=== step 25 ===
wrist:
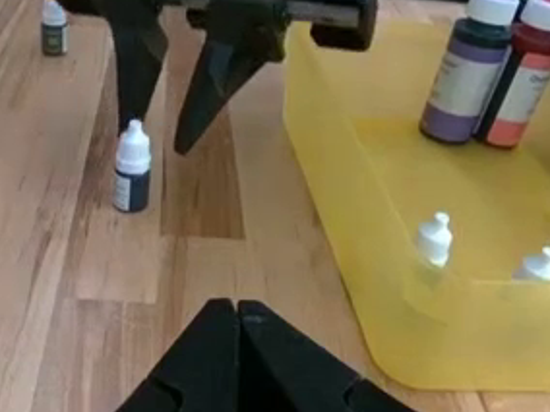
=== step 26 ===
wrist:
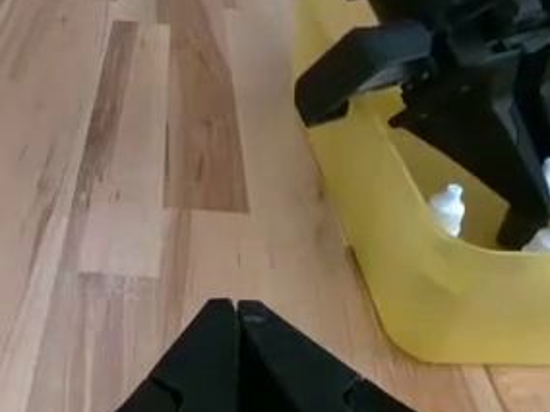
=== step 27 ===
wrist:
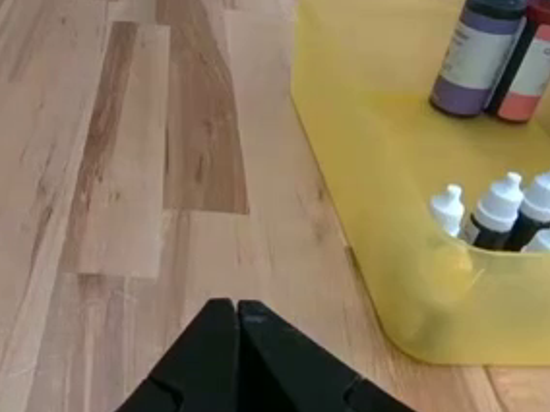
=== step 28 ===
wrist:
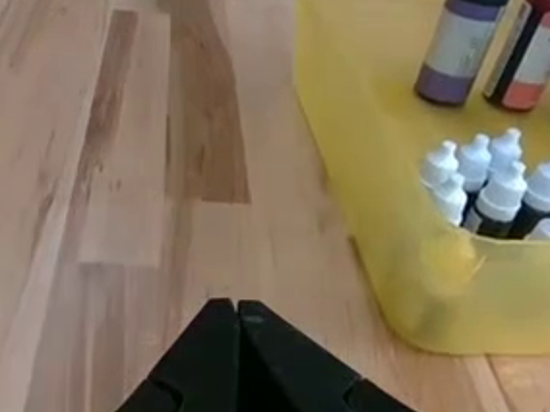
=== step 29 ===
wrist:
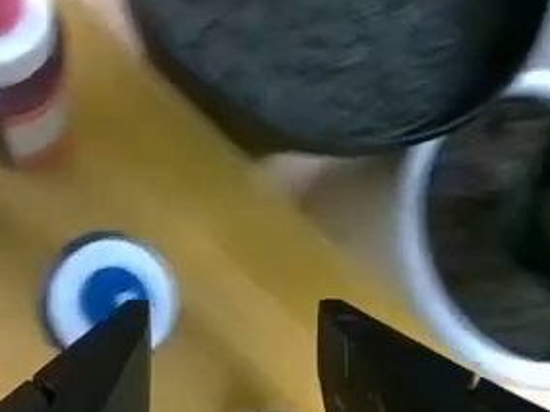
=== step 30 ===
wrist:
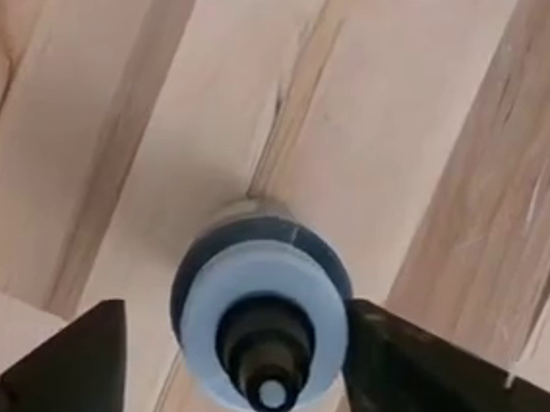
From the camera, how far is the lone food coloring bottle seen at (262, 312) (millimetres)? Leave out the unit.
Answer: 98
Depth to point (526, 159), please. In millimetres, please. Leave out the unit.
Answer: 203
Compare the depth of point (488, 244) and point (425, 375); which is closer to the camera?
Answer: point (425, 375)
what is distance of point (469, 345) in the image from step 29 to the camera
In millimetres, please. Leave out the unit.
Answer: 190
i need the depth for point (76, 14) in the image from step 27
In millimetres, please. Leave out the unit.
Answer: 478
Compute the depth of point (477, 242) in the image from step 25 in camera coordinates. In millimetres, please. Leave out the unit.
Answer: 365
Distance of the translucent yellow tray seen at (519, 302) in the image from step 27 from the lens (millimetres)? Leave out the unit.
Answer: 243
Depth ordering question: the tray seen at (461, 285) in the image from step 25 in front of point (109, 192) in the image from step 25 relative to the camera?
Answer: Yep.
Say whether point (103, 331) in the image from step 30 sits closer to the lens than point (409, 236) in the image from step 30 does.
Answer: Yep.
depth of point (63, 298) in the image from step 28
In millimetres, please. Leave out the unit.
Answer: 242
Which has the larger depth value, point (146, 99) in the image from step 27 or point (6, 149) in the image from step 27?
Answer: point (146, 99) in the image from step 27
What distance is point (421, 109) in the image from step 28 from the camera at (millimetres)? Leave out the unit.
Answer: 430
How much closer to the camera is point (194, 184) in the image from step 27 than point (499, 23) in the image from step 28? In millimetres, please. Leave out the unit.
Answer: 82
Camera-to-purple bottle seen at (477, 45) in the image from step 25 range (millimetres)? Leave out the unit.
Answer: 419
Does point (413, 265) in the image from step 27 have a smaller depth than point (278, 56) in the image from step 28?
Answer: Yep.
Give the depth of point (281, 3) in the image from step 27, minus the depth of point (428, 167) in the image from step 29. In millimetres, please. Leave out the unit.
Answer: 385
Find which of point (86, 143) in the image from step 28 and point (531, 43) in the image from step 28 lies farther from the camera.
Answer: point (531, 43) in the image from step 28
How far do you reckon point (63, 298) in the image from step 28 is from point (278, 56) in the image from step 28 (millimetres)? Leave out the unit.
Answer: 275
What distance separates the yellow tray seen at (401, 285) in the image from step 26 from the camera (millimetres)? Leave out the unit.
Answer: 251
